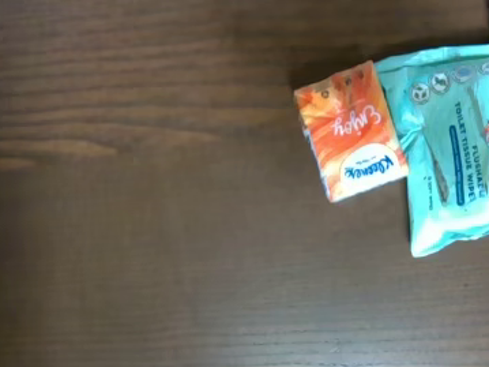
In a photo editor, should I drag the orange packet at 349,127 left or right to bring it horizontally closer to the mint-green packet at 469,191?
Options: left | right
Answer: right
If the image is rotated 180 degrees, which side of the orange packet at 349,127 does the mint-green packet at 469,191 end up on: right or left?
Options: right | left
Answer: left
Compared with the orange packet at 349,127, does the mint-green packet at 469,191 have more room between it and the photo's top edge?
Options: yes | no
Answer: yes
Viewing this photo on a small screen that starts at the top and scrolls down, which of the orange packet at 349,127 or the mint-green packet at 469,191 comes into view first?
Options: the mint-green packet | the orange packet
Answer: the orange packet
